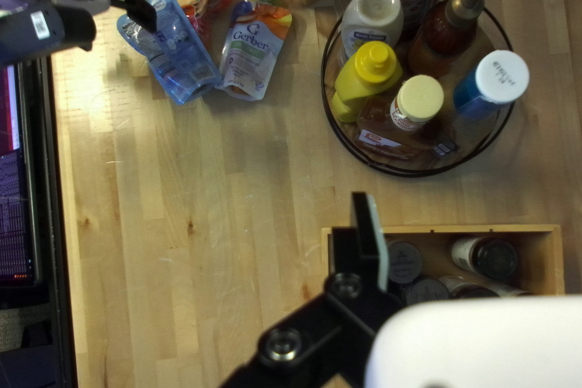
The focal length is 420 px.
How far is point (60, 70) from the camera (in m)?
0.552
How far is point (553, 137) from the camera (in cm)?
55.9
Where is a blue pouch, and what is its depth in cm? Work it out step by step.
Position in the image: (186, 73)
Endpoints: (148, 63), (196, 34)
Span in the image = √((196 - 148)² + (63 - 34)²) = 56 px
Actual span ≈ 6.9 cm
Depth = focal length × actual span / span in the image = 420 × 6.9 / 56 = 51.8 cm
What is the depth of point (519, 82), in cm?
32.0
